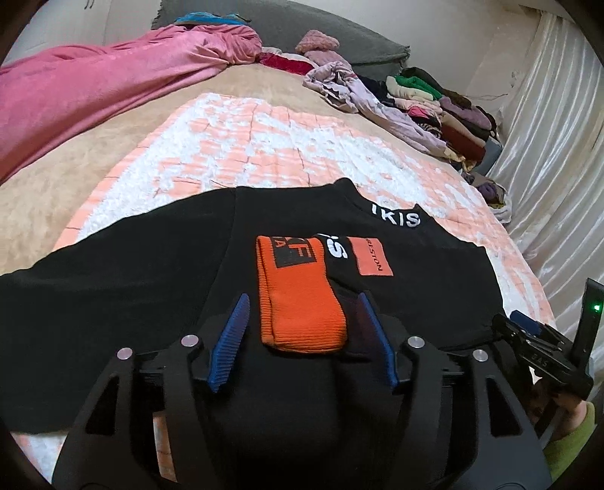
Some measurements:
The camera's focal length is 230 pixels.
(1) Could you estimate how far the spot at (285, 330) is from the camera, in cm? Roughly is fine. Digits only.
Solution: 13
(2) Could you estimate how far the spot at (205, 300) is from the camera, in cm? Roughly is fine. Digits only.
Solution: 13
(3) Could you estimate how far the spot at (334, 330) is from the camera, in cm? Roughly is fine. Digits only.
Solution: 14
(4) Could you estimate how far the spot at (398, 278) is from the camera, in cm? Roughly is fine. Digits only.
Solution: 20
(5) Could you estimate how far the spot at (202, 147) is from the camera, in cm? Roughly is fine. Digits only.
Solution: 27
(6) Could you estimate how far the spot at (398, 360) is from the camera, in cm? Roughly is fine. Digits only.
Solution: 7
